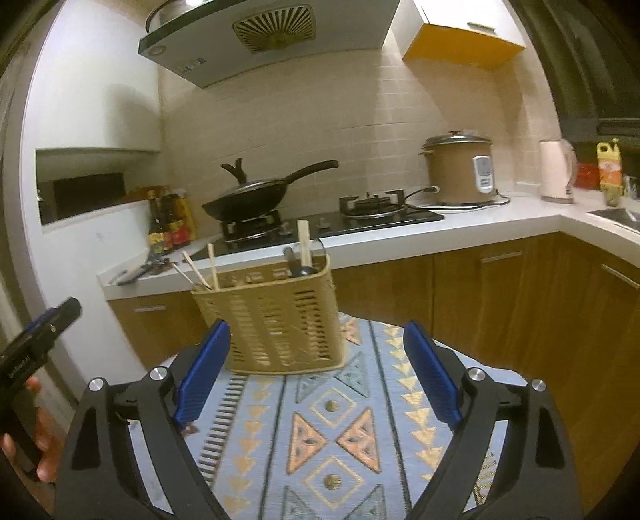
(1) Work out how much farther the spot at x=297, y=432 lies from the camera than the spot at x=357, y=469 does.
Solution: about 57 millimetres
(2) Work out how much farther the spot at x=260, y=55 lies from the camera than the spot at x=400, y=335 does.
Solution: about 423 millimetres
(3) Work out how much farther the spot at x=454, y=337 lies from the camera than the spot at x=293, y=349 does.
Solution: about 278 millimetres
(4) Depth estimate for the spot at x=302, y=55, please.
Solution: about 839 millimetres
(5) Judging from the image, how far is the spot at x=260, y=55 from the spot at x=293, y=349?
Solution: about 1132 millimetres
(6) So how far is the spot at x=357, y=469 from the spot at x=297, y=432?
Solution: about 84 millimetres
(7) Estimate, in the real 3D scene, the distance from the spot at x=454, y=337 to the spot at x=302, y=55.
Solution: about 1263 millimetres
